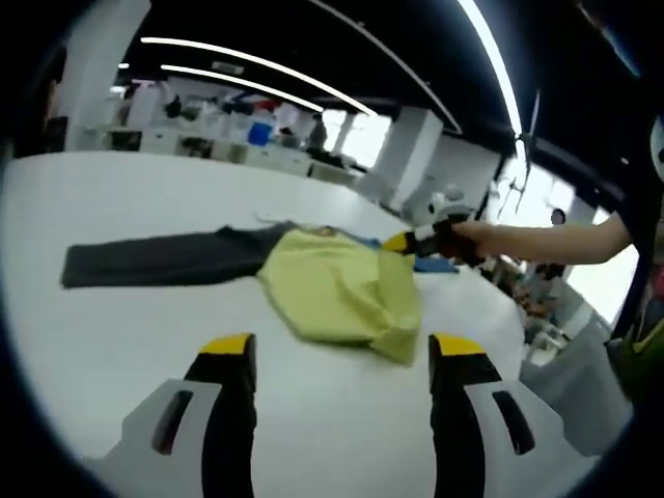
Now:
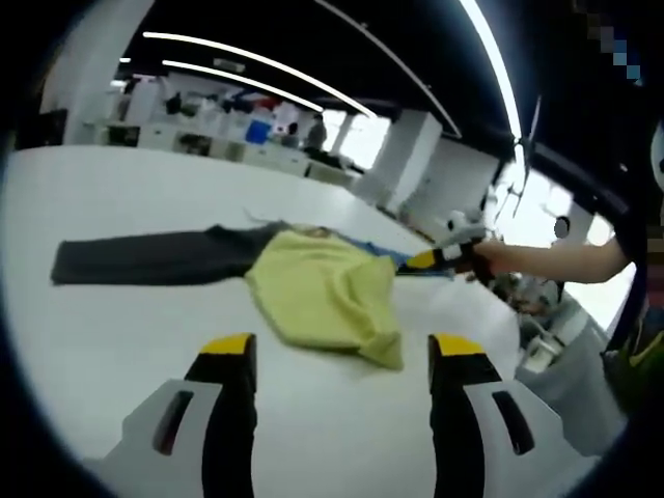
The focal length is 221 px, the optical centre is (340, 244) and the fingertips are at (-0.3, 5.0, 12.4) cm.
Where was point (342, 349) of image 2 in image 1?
[356, 343]
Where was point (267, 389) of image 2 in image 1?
[275, 386]
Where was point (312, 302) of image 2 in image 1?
[323, 298]
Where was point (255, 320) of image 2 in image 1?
[268, 317]
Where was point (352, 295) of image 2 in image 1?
[362, 290]
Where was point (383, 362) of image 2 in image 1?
[394, 355]
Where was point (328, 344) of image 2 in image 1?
[341, 339]
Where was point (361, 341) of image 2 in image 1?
[374, 334]
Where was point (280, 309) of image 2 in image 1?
[293, 306]
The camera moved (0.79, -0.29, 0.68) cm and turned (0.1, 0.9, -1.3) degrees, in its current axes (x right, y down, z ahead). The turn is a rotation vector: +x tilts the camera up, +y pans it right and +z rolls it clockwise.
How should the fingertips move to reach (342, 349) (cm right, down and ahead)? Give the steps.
Same point in image 1: (356, 343)
Lens distortion: small
With the camera's turn undone = (356, 343) rotated by (-0.1, -0.9, 1.3) degrees = (350, 344)
Shift in x = 350 - 342 = 8 px, too small to triangulate
Depth by eye ≈ 23.8 cm
Right of the camera ≈ 0.2 cm
Down from the camera ≈ 12.3 cm
From the fingertips = (right, down, depth) - fingertips = (0.2, 12.3, 23.8) - (-0.3, 5.0, 12.4) = (0.5, 7.3, 11.4) cm
Between the fingers? no
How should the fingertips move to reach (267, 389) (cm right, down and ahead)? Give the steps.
Same point in image 1: (275, 386)
Lens distortion: too large to triangulate
Depth by eye ≈ 15.5 cm
Right of the camera ≈ -6.5 cm
Down from the camera ≈ 12.7 cm
From the fingertips = (right, down, depth) - fingertips = (-6.5, 12.7, 15.5) - (-0.3, 5.0, 12.4) = (-6.2, 7.7, 3.1) cm
Between the fingers? no
